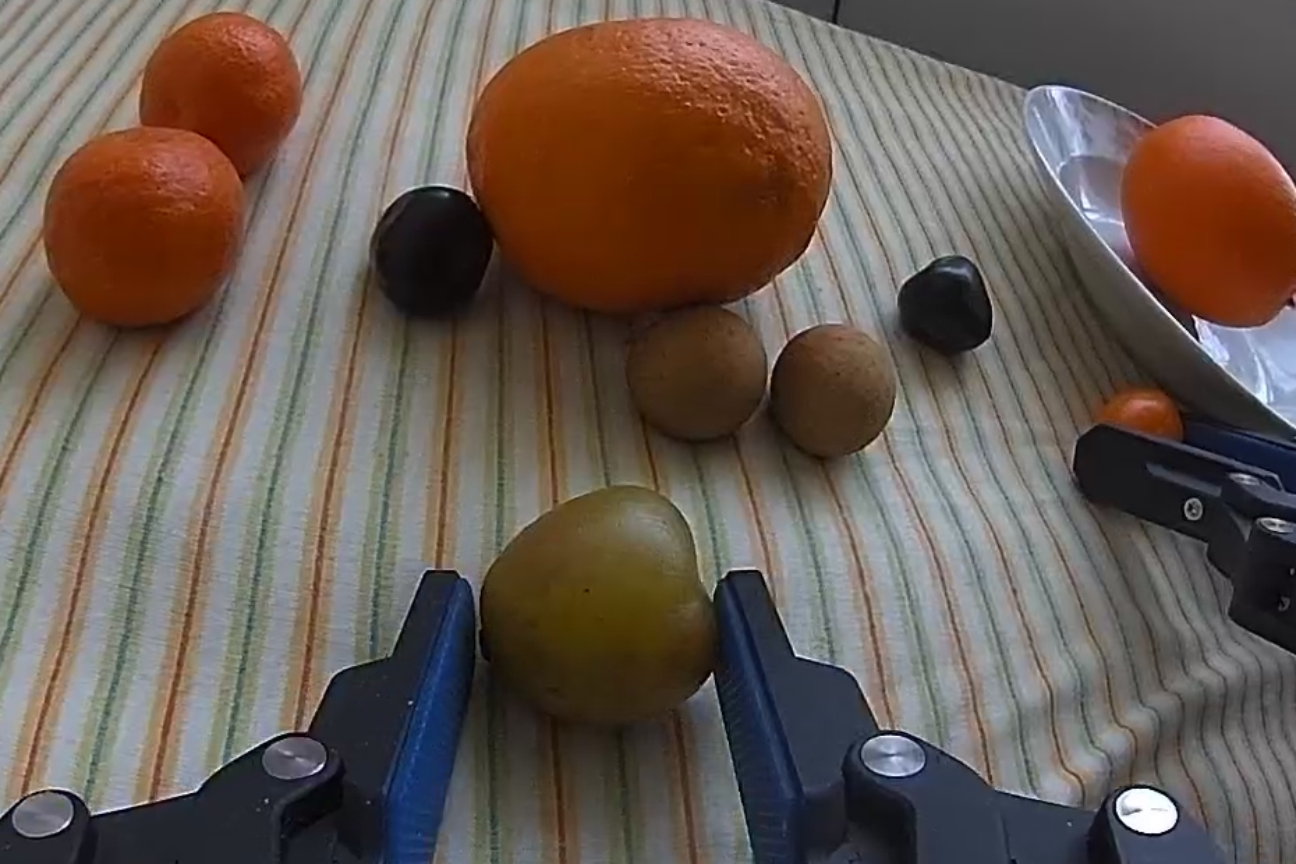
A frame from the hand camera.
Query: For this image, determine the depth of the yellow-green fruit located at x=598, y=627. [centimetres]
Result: ~10.5 centimetres
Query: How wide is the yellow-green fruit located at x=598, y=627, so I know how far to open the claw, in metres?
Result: ~0.030 metres
